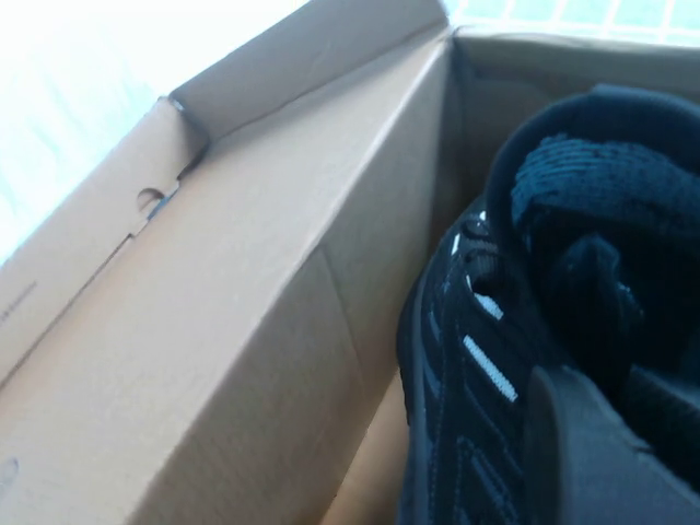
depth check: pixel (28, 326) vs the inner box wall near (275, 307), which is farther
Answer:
Pixel (28, 326)
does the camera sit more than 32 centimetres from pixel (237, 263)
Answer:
No
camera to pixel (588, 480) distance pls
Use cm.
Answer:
7.0 centimetres
